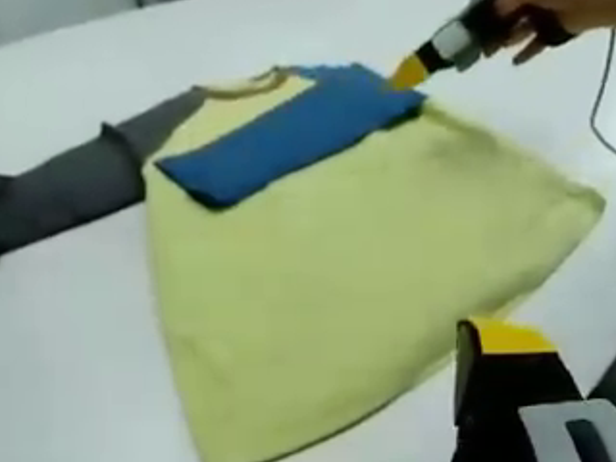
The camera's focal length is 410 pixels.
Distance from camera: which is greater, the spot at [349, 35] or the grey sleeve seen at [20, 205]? spot at [349, 35]
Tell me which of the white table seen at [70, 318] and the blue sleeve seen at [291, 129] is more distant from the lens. blue sleeve
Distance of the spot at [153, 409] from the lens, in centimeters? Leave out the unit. 20.0
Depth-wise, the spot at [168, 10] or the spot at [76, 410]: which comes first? spot at [76, 410]
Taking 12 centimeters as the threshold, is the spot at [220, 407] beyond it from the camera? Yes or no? Yes
